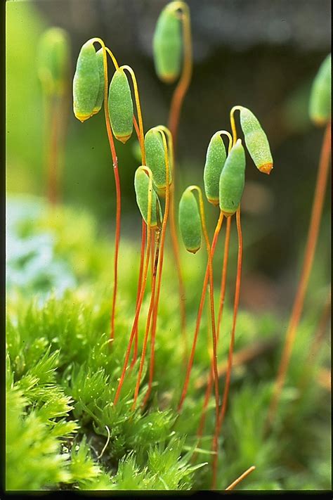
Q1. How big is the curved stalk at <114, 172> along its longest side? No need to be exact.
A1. 15 millimetres

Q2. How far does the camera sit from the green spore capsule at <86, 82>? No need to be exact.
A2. 40 millimetres

